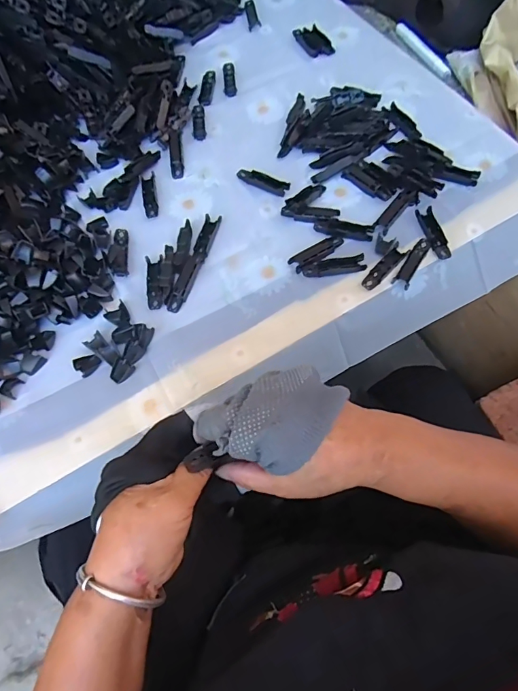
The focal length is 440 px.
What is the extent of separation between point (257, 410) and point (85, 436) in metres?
0.21

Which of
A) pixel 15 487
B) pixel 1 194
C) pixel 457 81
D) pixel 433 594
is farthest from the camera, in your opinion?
pixel 457 81

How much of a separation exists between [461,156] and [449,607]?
496mm

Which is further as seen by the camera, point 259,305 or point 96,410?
point 259,305

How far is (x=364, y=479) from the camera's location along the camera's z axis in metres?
0.29

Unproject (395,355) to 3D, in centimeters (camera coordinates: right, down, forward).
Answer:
(30.8, 2.4, 98.1)

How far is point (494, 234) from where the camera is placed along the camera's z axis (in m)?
0.48

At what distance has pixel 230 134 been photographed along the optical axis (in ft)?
1.90

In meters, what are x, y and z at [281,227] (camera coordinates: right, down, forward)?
(0.027, -0.129, 0.505)

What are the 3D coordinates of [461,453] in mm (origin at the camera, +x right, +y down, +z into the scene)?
(141, 75, 295)

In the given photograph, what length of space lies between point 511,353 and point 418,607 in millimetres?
661

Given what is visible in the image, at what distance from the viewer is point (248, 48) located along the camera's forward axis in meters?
0.66

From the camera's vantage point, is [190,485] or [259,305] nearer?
[190,485]

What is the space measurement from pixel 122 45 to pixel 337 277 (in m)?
0.43

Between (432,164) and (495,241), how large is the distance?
109 mm

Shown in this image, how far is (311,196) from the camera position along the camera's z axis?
1.673 feet

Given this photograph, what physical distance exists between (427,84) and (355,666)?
0.65 metres

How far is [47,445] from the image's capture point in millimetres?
412

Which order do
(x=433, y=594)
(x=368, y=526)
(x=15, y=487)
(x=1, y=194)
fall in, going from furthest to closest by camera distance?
(x=1, y=194), (x=368, y=526), (x=15, y=487), (x=433, y=594)

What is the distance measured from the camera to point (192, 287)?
1.566 feet

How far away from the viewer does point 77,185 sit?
556 mm

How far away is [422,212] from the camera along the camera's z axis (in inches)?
19.33

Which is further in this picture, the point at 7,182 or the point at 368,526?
the point at 7,182
